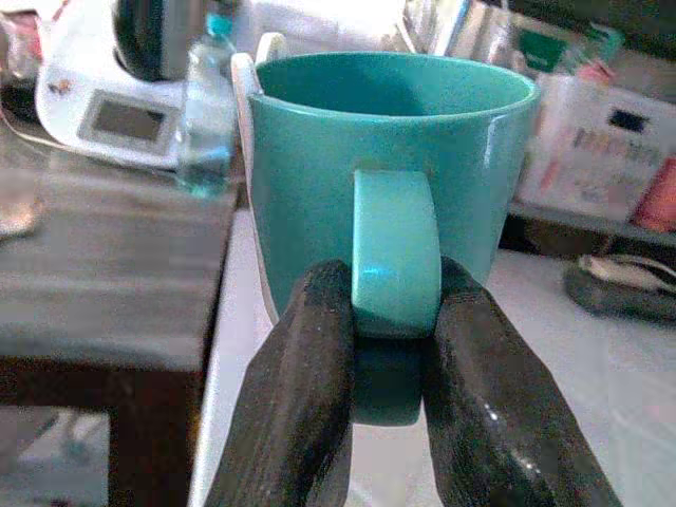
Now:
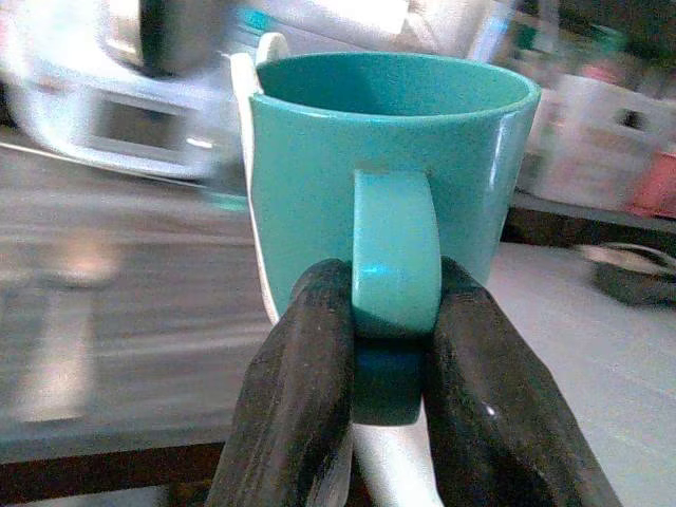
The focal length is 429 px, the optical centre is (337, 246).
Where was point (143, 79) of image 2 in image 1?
[138, 81]
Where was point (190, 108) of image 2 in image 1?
[177, 106]
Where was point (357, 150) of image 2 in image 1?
moved
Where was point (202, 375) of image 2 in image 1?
[67, 306]
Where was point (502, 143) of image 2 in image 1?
on the gripper
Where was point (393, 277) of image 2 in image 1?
moved
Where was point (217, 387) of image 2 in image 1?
[74, 316]
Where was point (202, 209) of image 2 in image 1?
[169, 193]
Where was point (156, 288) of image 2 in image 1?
[76, 243]
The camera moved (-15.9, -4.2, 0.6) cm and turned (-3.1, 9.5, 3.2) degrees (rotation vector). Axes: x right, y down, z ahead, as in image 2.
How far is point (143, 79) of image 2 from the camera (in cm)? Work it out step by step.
Same point in image 1: (138, 81)
Lens distortion: small
With the camera's turn undone = (138, 81) rotated by (3.1, -9.5, -3.2) degrees = (26, 50)
Shift in x = 26 - 143 = -117 px
Pixels from centre = 26 - 337 = -311 px
Depth = (focal length * move right - pixels from centre * move ahead) / shift = (429 * (-15.9) - (-311) * 0.6) / (-117) = (-6821.1 - (-186.6)) / (-117) = -6634.5 / (-117) = 56.7 cm
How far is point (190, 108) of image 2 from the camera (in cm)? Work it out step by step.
Same point in image 1: (177, 106)
Lens distortion: small
With the camera's turn undone = (177, 106) rotated by (3.1, -9.5, -3.2) degrees = (76, 79)
Shift in x = 76 - 190 = -114 px
Pixels from centre = 76 - 337 = -261 px
Depth = (focal length * move right - pixels from centre * move ahead) / shift = (429 * (-15.9) - (-261) * 0.6) / (-114) = (-6821.1 - (-156.6)) / (-114) = -6664.5 / (-114) = 58.5 cm
